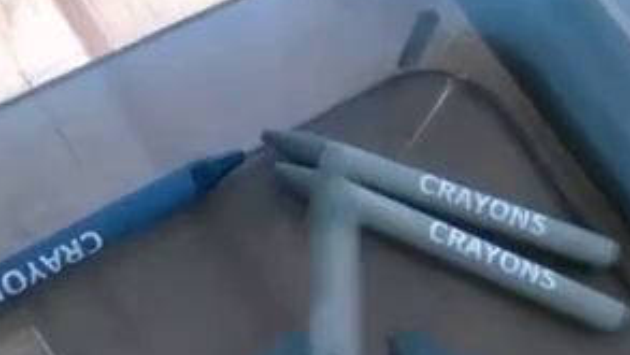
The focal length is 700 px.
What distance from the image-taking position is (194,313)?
0.490ft

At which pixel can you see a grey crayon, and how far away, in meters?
(336, 323), 0.154 meters

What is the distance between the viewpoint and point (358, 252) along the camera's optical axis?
0.161m

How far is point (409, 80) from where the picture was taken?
179mm

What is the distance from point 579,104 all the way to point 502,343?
58mm

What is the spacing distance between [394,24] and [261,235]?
67 mm

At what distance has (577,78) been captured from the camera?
16.3 centimetres

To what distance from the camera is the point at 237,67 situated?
0.566 ft

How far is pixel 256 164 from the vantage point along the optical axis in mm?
165

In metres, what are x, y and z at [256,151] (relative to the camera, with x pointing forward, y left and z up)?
(0.166, 0.014, 0.006)

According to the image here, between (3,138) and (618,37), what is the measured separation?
0.134 m

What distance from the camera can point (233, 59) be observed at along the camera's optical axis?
0.569 feet

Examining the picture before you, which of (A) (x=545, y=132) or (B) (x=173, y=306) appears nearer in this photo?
(B) (x=173, y=306)

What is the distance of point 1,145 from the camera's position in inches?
6.07

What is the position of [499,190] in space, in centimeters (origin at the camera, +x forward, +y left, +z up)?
(17.2, -4.5, -0.3)

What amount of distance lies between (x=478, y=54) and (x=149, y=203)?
0.304ft

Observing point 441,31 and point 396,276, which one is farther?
point 441,31
